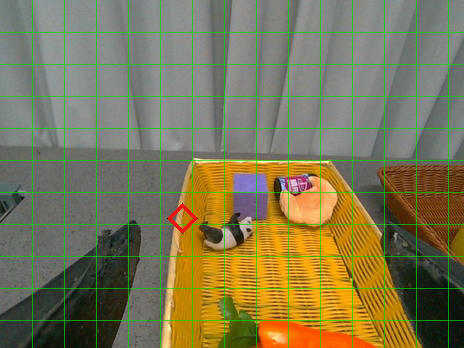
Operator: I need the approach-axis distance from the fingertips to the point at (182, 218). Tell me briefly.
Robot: Still 25.3 centimetres.
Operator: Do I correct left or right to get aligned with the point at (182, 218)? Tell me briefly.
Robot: Left, that's it.
